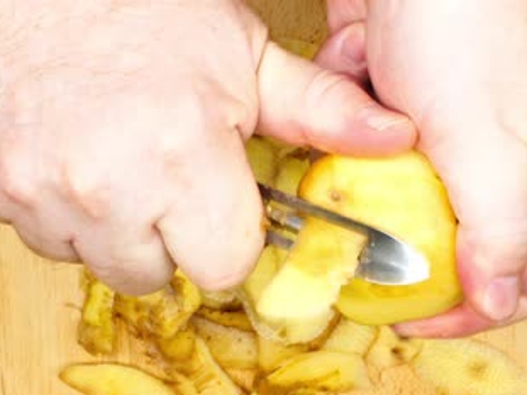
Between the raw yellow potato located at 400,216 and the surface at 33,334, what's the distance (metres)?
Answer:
The real-world distance between the raw yellow potato located at 400,216 and the surface at 33,334 is approximately 0.210 m.
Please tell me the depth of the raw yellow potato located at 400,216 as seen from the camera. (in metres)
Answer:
Relative to the camera, the raw yellow potato located at 400,216 sits at a depth of 0.596 m.
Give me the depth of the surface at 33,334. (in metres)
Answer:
The distance between the camera and the surface at 33,334 comes out to 0.735 m.
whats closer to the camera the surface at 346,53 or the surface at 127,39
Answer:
Of the two, the surface at 346,53 and the surface at 127,39, the one nearest the camera is the surface at 127,39.
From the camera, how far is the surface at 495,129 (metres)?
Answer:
Looking through the camera, the surface at 495,129 is about 0.589 m away.
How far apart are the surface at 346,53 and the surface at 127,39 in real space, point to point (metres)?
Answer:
The distance from the surface at 346,53 to the surface at 127,39 is 0.130 m.
